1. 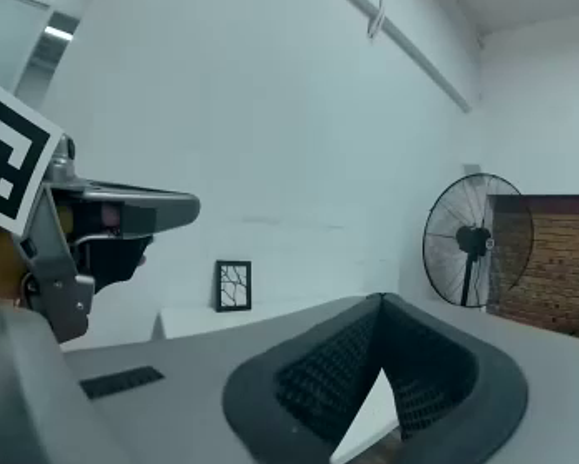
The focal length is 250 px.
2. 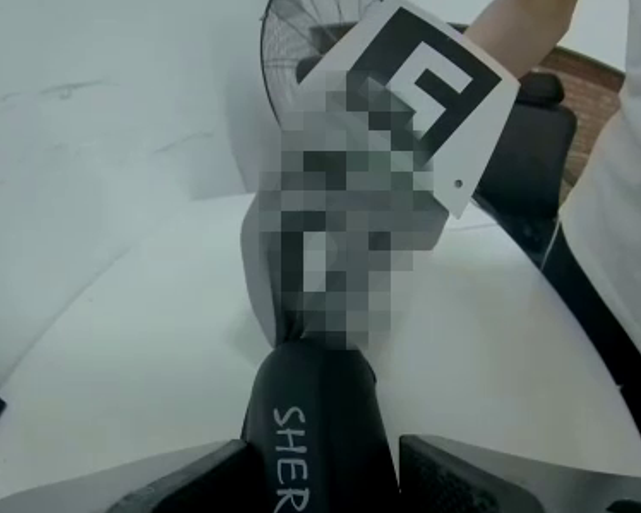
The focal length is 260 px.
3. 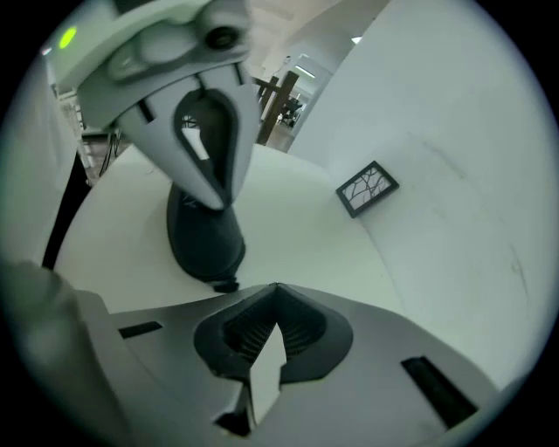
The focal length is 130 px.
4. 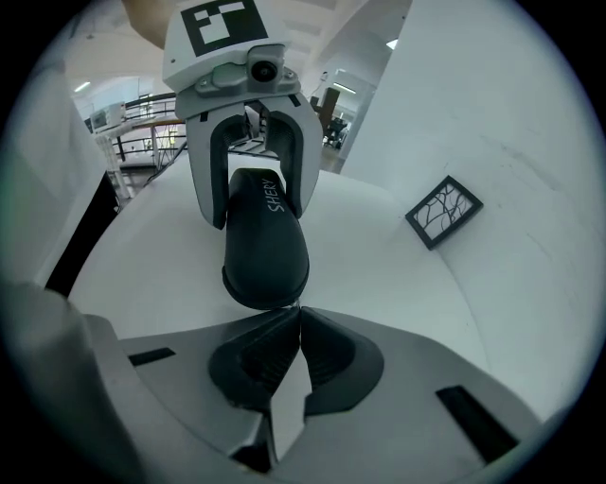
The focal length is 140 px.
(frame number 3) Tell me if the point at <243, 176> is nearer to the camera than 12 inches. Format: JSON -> {"value": true}
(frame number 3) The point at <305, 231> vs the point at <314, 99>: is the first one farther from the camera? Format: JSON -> {"value": false}
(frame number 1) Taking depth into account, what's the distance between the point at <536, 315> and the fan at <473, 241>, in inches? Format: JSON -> {"value_in": 38.7}
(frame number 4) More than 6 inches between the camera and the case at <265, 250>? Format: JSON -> {"value": false}
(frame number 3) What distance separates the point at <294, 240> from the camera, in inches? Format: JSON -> {"value_in": 8.6}
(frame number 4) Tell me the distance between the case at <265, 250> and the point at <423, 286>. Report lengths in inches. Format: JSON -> {"value_in": 9.4}
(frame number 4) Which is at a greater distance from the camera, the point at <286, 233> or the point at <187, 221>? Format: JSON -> {"value": "point at <187, 221>"}
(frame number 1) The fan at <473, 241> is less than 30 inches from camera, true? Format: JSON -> {"value": false}
